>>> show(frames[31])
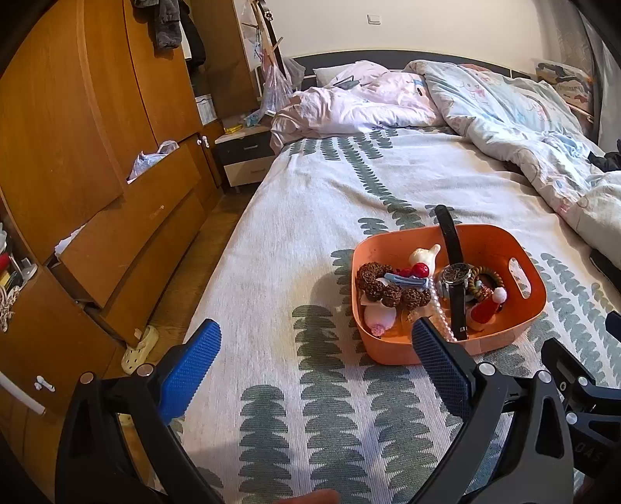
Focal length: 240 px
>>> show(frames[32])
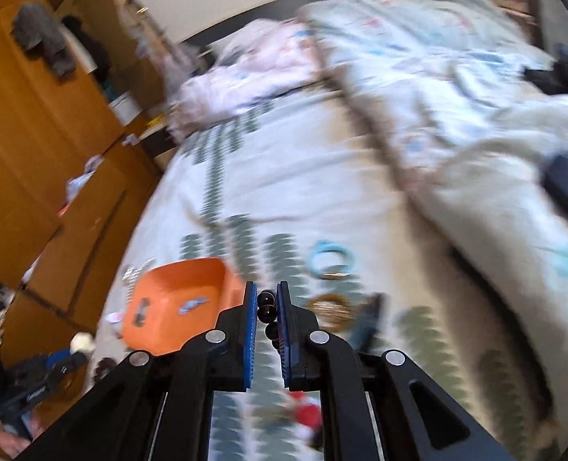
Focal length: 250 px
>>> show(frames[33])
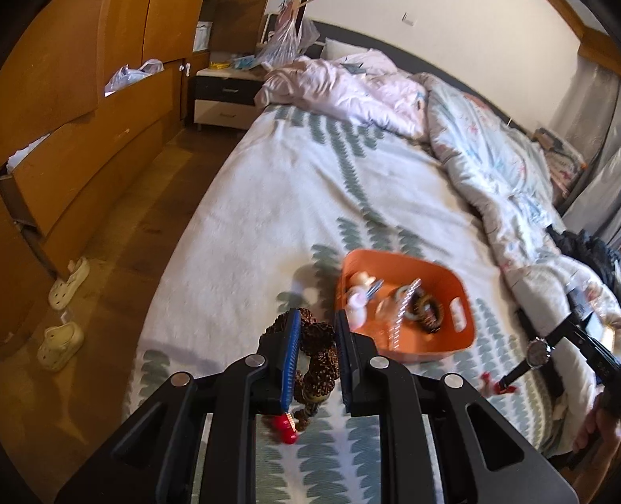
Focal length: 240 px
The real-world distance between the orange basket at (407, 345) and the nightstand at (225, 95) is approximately 1543 mm.
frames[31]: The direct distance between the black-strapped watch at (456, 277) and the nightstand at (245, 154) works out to 1504 mm.
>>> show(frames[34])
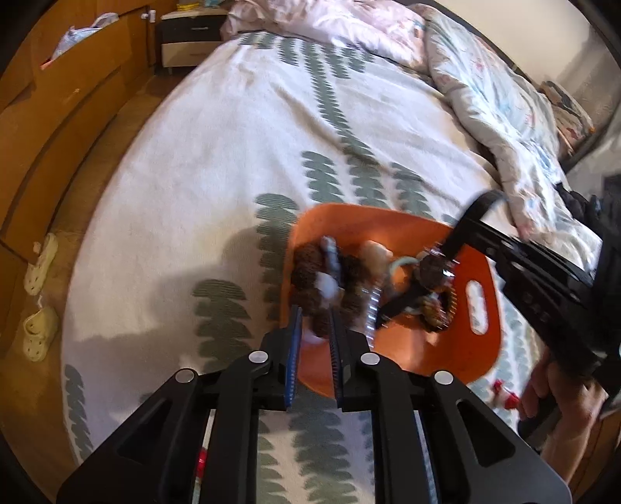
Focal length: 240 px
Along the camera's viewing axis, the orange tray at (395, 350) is 211 mm out.
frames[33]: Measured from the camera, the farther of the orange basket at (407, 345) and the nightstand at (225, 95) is the nightstand.
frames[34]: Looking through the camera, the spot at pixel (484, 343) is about 178 mm away.
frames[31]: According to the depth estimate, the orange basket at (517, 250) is 202 mm from the camera.
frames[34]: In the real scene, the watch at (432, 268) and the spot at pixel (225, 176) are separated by 220 mm, point to point.
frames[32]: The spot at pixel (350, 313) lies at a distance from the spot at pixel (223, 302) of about 152 mm.
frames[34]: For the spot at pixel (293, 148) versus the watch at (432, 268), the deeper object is the spot at pixel (293, 148).
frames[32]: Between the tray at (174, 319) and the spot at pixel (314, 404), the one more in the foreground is the spot at pixel (314, 404).
